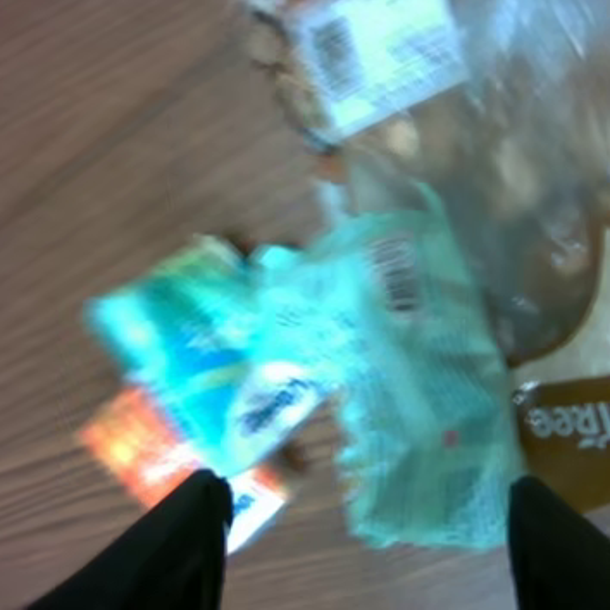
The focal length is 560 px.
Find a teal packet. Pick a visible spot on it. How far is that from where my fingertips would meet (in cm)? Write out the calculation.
Where the fingertips would meet: at (379, 502), depth ≈ 9.5 cm
Teal packet: at (373, 311), depth ≈ 18.0 cm
Ahead = object depth − fingertip depth = 18.0 − 9.5 = 8.5 cm
Right of the fingertips ≈ -0.2 cm
Down from the fingertips ≈ -3.1 cm
Total distance = √(ahead² + right² + down²) = √(8.5² + (-0.2)² + (-3.1)²) = 9.0 cm
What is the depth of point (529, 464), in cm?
19.4
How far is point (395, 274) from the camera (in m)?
0.173
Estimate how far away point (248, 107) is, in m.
0.214
